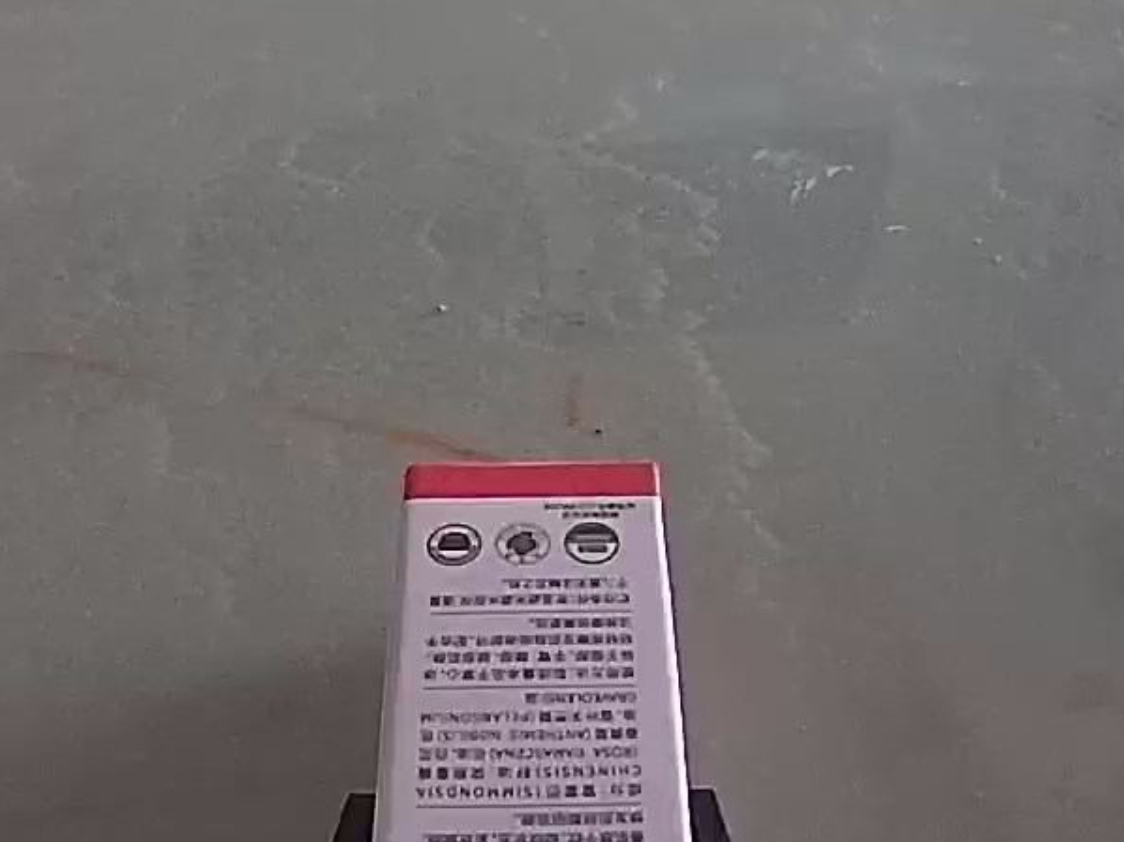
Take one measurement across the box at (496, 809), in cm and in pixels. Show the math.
True size ≈ 2.9 cm
Edges: (380, 811), (686, 808)
Apparent size = √((686 − 380)² + (811 − 808)²) = 306 px
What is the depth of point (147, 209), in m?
0.23
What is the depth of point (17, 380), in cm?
19.1
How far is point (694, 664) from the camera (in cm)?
15.7
